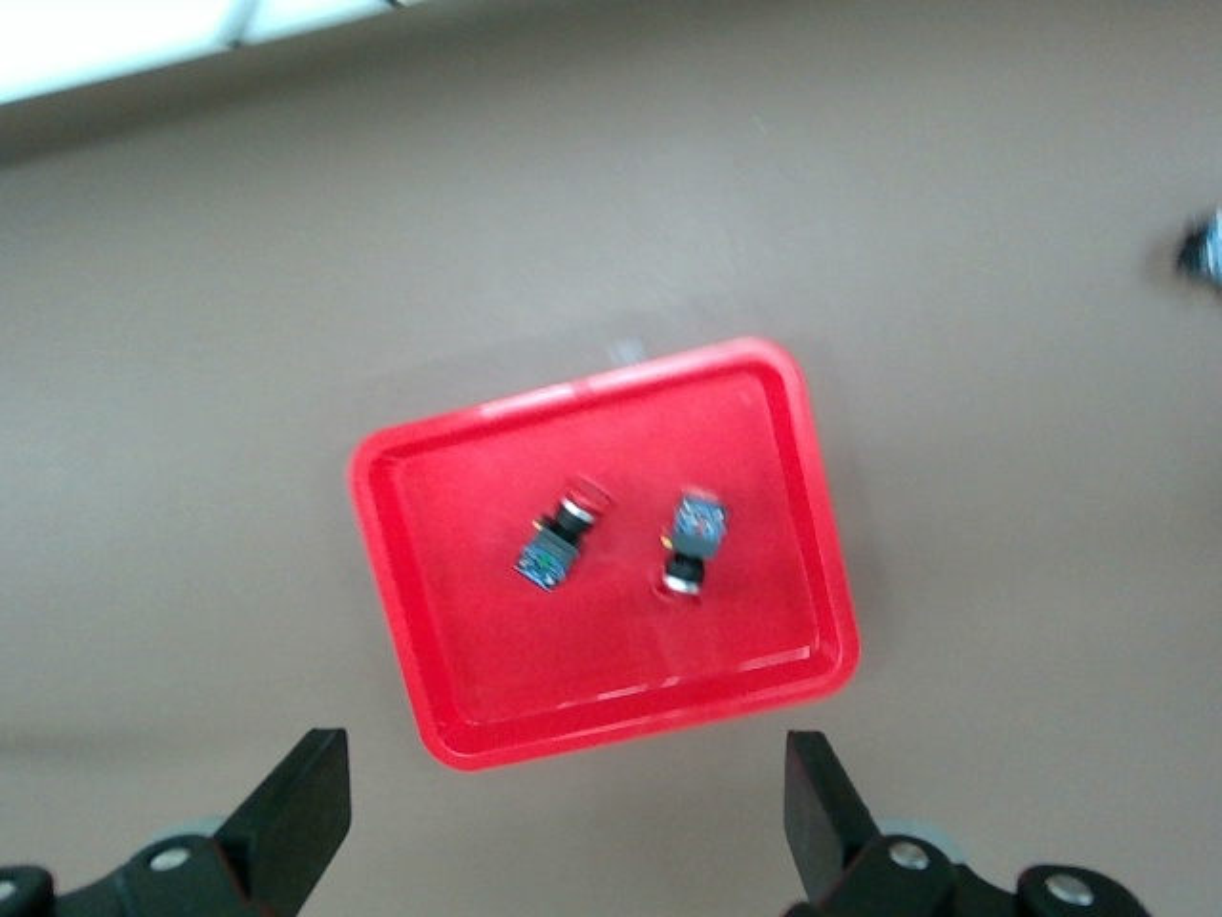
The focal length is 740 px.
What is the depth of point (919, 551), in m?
0.548
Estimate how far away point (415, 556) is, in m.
0.563
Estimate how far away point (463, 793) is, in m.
0.584
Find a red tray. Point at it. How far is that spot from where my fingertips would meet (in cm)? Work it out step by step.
Where the fingertips would meet: at (570, 746), depth ≈ 16.4 cm
Red tray: at (520, 673), depth ≈ 57.1 cm
Ahead = object depth − fingertip depth = 57.1 − 16.4 = 40.7 cm
Right of the fingertips ≈ -6.4 cm
Down from the fingertips ≈ 9.7 cm
Distance = √(ahead² + right² + down²) = √(40.7² + (-6.4)² + 9.7²) = 42.3 cm
